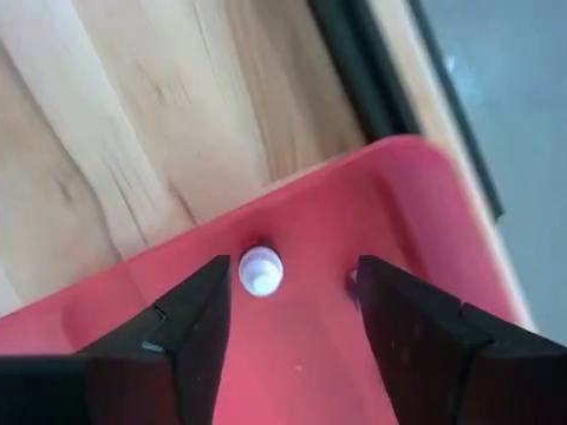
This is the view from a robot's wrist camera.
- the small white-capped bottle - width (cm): 1.7
